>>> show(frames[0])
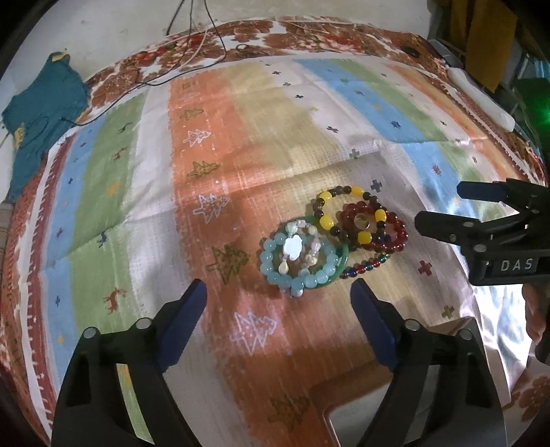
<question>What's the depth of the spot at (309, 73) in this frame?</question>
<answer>39cm.</answer>
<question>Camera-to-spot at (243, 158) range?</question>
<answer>26cm.</answer>
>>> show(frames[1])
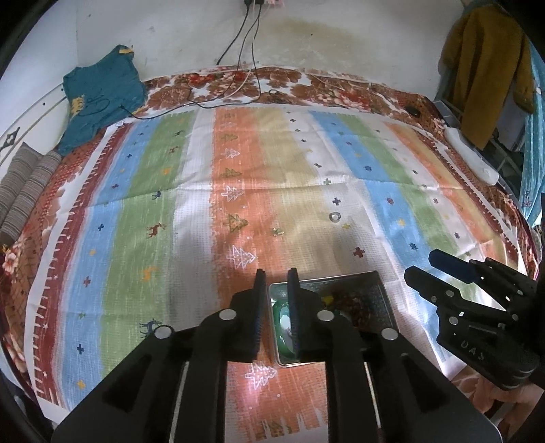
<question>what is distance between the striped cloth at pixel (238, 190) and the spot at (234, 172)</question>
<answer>5cm.</answer>
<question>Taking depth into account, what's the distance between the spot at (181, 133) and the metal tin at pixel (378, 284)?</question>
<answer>57cm.</answer>
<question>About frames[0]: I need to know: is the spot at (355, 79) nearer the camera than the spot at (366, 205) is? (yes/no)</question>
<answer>No.</answer>
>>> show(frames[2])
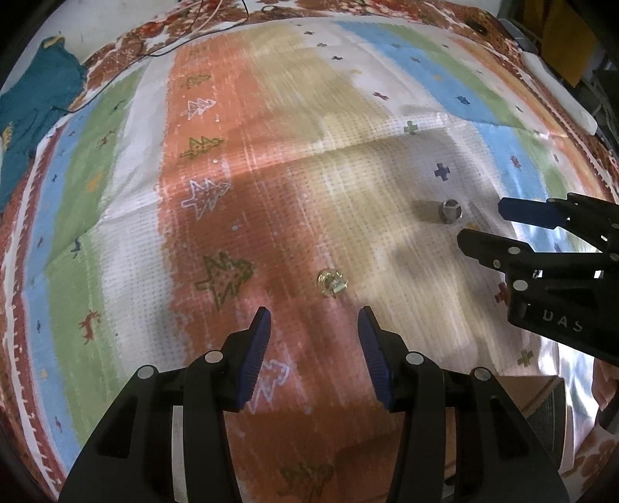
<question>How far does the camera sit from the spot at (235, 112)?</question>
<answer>20cm.</answer>
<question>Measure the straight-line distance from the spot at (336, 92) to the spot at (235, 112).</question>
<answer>11cm.</answer>
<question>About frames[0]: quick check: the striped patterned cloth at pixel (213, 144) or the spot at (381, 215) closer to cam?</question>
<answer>The spot at (381, 215).</answer>
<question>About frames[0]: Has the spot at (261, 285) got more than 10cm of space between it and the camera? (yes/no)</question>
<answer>Yes.</answer>
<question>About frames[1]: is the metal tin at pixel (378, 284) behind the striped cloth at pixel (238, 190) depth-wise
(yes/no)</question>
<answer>No.</answer>
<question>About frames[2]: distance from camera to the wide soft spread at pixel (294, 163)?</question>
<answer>18cm.</answer>
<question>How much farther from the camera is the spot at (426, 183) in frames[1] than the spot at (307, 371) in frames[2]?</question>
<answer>37cm.</answer>
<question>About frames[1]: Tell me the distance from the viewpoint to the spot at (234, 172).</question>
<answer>42cm.</answer>
